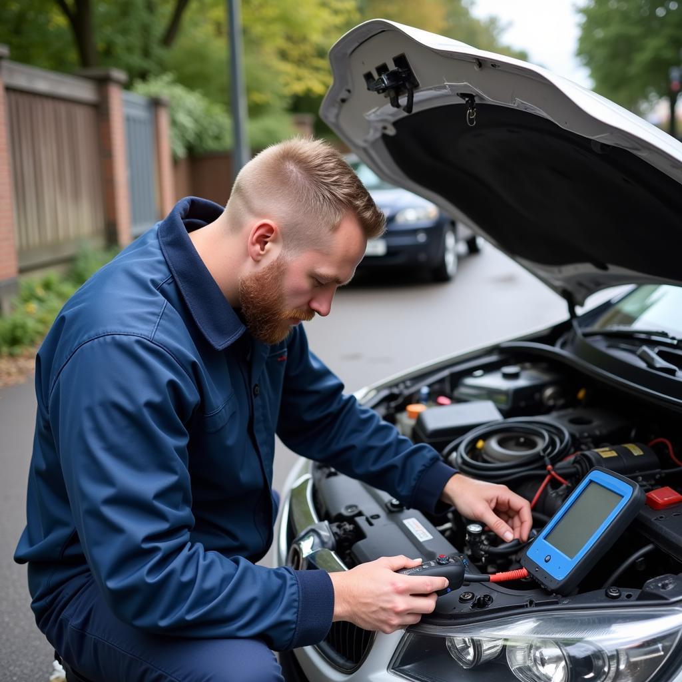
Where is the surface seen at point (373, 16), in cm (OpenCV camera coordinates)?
(127, -1253, 2941)

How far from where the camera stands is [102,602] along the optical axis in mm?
1772

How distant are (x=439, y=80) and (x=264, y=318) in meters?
0.74

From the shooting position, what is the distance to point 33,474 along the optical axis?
1.91m

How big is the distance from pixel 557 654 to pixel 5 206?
7.68 m

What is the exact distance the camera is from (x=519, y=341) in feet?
10.6

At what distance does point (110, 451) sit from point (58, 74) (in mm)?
9056

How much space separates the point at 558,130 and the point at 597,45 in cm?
3414

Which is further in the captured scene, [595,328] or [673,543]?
[595,328]

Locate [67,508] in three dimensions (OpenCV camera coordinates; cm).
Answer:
(-66, 41, 185)

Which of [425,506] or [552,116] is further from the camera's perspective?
[425,506]

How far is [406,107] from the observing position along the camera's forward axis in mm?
2148

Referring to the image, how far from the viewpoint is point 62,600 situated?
1.84 meters

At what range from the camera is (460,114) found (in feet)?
7.02

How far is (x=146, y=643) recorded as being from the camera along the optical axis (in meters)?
1.66

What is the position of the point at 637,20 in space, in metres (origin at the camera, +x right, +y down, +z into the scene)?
(11.80, -12.78, 30.38)

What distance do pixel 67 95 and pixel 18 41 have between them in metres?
7.38

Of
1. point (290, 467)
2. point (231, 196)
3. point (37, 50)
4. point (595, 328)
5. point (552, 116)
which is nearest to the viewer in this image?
point (552, 116)

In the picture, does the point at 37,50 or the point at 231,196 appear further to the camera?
the point at 37,50

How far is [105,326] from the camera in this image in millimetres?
1638

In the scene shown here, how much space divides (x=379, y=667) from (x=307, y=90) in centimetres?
2524

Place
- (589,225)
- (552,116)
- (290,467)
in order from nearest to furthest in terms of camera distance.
(552,116) < (589,225) < (290,467)

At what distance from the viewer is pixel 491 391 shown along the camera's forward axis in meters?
2.91
